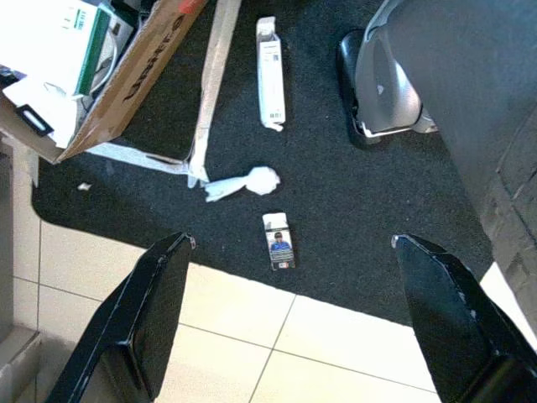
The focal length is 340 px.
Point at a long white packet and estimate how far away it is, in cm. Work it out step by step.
Pixel: (268, 70)
Edge pixels: (266, 17), (273, 129)
Apparent size = sqrt((273 - 266)^2 + (129 - 17)^2) = 112 px
True size ≈ 17.5 cm
Depth = focal length * true size / apparent size = 340 * 17.5 / 112 = 53.1 cm
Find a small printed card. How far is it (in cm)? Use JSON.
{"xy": [278, 240], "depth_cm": 67.0}
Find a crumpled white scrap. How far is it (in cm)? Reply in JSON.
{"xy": [244, 181], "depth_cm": 62.1}
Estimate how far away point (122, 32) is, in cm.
44.2
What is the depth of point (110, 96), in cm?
43.1
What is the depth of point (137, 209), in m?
0.69
